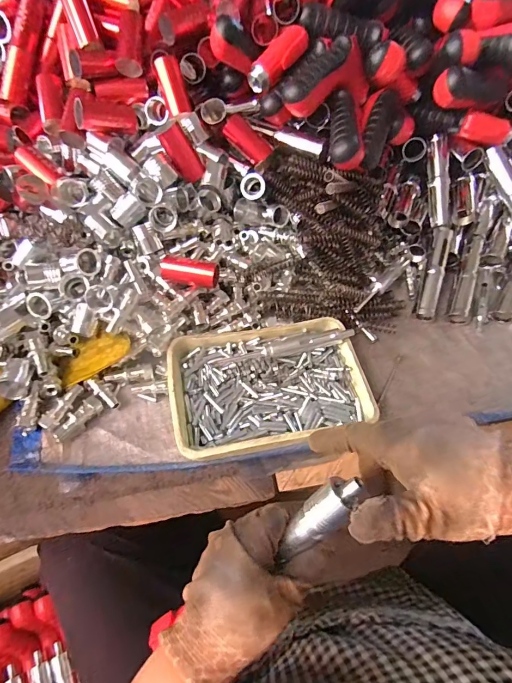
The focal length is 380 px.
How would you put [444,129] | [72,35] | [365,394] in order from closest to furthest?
[365,394] → [72,35] → [444,129]

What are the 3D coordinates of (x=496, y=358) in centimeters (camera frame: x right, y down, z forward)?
(30.3, 2.2, 48.3)

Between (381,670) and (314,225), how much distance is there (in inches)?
16.63

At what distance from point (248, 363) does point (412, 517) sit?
22.9cm

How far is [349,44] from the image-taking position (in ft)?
1.45

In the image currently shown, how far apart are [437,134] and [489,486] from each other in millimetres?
473

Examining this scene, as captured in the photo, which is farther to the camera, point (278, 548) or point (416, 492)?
point (278, 548)

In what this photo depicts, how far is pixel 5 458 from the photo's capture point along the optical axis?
0.37m

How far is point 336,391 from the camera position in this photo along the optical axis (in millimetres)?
417

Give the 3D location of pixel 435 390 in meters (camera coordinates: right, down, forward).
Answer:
(0.209, 0.057, 0.445)

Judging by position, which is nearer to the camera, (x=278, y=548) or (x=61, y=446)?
(x=278, y=548)

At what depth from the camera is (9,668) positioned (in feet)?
2.06

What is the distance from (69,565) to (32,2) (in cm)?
66.8

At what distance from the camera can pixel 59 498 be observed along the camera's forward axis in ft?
1.17

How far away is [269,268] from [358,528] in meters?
0.31

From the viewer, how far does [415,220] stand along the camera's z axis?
53.5cm

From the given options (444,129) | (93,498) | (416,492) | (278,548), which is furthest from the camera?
(444,129)

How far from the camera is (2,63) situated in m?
0.47

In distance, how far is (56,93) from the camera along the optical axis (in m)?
0.46

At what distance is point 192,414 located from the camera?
15.30 inches

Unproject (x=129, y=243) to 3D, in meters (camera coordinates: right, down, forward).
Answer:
(-0.147, -0.114, 0.444)

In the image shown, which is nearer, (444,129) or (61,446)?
(61,446)

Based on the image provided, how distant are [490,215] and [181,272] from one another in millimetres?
448
